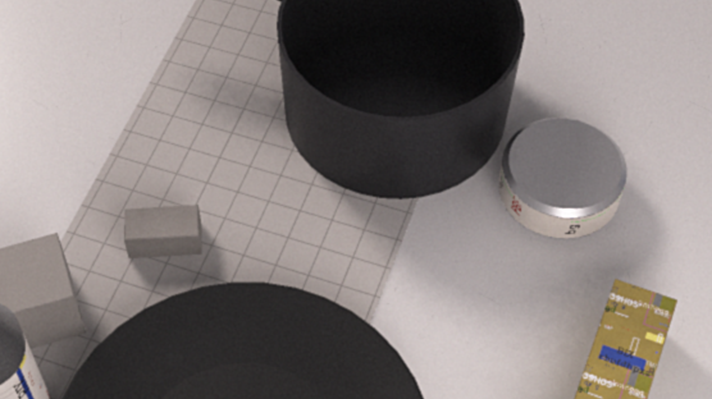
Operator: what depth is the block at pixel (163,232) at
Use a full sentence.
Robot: Along the camera's viewing axis, the block at pixel (163,232) is 87.6 centimeters out.
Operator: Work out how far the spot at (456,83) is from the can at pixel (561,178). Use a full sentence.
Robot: Taking depth into account, the spot at (456,83) and the can at pixel (561,178) are 12.9 centimeters apart.
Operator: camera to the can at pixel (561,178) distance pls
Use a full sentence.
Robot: From where the picture was taken, the can at pixel (561,178) is about 89.4 centimeters away.
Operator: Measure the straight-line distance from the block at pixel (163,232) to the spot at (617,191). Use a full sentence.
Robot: The actual distance between the block at pixel (163,232) and the spot at (617,191) is close to 31.0 centimeters.
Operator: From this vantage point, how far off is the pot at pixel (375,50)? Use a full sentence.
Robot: Along the camera's viewing axis, the pot at pixel (375,50) is 99.6 centimeters out.
